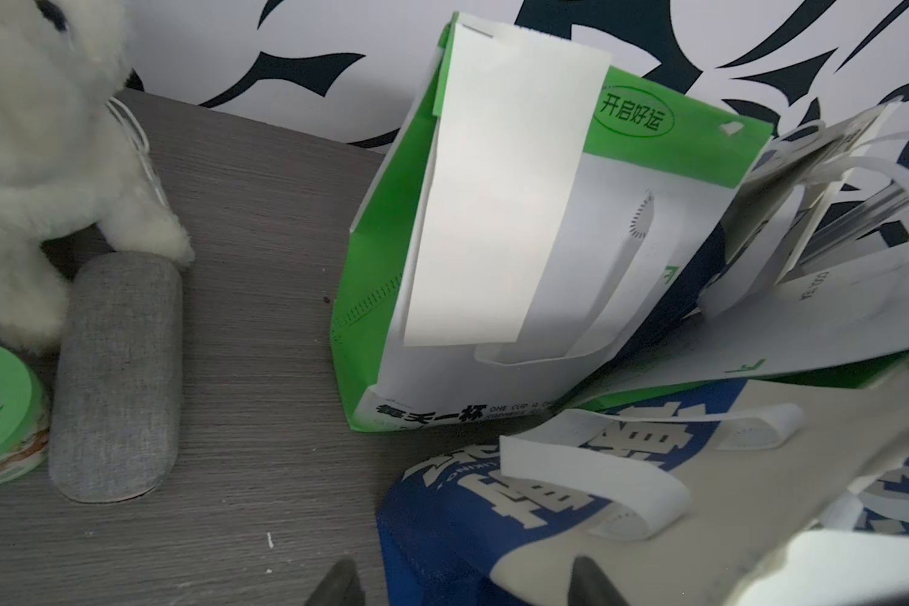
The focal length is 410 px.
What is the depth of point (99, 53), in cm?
18.9
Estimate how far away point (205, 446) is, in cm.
28.3
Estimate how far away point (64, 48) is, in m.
0.17
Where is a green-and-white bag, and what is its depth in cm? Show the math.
Location: (683, 209)
Opposite edges: (444, 422), (616, 63)
Size in pixels = sqrt((616 - 444)**2 + (422 - 63)**2) = 398 px
True size ~ 22.4 cm
Depth = focal length * true size / size in pixels = 410 * 22.4 / 398 = 23.1 cm
